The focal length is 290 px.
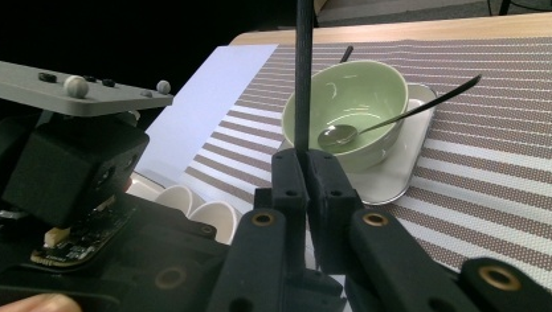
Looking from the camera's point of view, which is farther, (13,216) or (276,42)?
(276,42)

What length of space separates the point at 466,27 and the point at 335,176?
381 millimetres

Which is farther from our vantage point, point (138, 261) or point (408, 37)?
point (408, 37)

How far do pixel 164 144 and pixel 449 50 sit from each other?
17.22 inches

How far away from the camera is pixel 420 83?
307 millimetres

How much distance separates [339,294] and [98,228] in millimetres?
80

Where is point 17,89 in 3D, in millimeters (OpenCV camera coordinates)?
(-80, -21, 88)

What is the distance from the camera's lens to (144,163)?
484 mm

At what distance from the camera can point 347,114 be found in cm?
32.7

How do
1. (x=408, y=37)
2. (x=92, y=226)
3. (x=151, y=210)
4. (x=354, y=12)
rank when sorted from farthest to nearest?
1. (x=354, y=12)
2. (x=408, y=37)
3. (x=151, y=210)
4. (x=92, y=226)

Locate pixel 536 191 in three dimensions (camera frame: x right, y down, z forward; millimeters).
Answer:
(203, 27, 222)

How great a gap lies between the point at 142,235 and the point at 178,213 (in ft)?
0.12

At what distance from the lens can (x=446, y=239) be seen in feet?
0.75

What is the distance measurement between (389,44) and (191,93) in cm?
36.1

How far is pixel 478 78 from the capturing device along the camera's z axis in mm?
166

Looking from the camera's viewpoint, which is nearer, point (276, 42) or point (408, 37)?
point (408, 37)

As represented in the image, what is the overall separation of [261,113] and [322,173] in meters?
0.34

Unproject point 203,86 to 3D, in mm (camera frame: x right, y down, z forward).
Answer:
(-140, -133, 551)

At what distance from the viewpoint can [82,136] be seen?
0.10 metres

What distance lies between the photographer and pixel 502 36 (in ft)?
1.05

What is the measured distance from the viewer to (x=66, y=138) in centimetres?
9.4

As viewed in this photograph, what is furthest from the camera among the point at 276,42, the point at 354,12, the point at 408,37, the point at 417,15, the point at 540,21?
the point at 354,12

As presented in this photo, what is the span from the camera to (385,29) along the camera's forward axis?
1.356 feet
